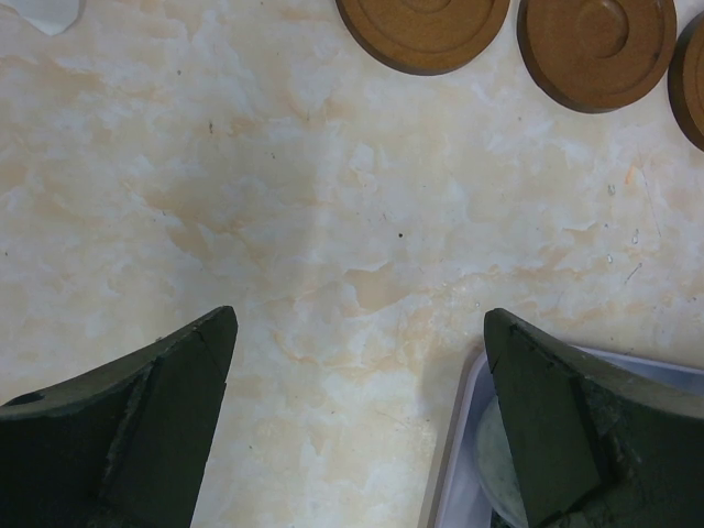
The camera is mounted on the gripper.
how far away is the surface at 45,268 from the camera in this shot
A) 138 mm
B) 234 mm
B)
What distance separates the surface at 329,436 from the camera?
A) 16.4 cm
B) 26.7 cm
B)
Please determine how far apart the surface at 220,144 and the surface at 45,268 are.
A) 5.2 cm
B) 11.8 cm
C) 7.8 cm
B)
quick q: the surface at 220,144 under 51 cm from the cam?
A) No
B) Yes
B)
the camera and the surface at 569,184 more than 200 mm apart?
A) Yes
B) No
A)
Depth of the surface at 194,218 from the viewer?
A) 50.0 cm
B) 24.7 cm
B)
